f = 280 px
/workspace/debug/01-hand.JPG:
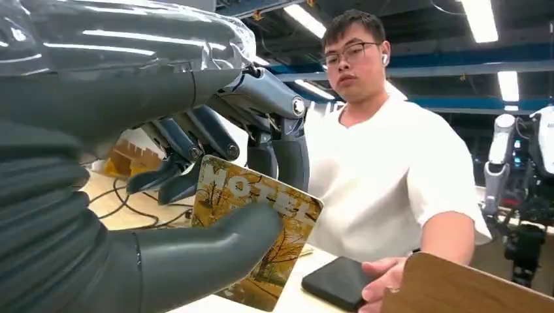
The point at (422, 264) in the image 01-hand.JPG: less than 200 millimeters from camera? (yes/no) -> Yes
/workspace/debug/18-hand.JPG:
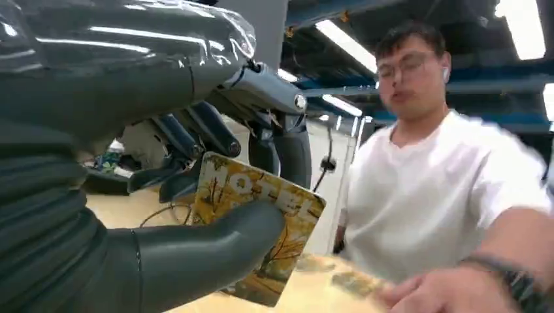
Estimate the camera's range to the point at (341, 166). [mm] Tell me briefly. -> The depth of the point at (341, 166) is 587 millimeters.
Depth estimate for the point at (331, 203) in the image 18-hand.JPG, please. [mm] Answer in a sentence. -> In camera coordinates, the point at (331, 203) in the image 18-hand.JPG has a depth of 586 millimeters.
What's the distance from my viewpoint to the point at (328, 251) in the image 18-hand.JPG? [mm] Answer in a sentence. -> From the lens, the point at (328, 251) in the image 18-hand.JPG is about 589 millimeters away.
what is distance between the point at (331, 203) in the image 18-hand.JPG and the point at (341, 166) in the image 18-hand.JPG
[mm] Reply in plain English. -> Straight-line distance, the point at (331, 203) in the image 18-hand.JPG to the point at (341, 166) in the image 18-hand.JPG: 78 millimeters.
